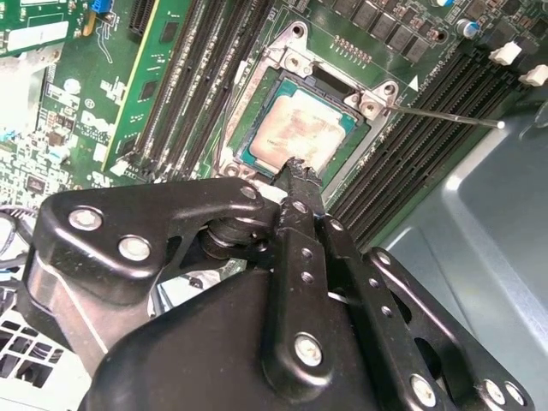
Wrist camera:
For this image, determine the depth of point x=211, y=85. Roughly 17.9 cm.
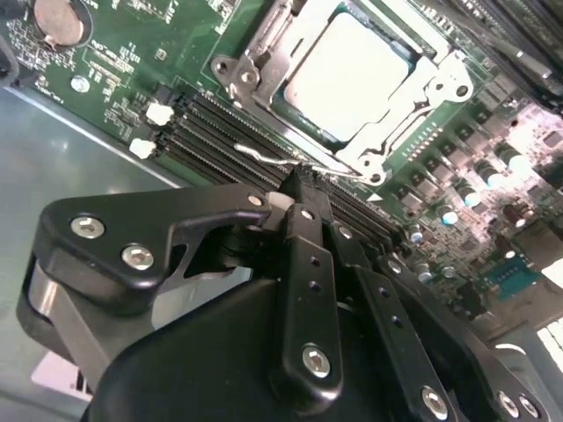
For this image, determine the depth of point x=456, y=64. Roughly 14.9 cm.
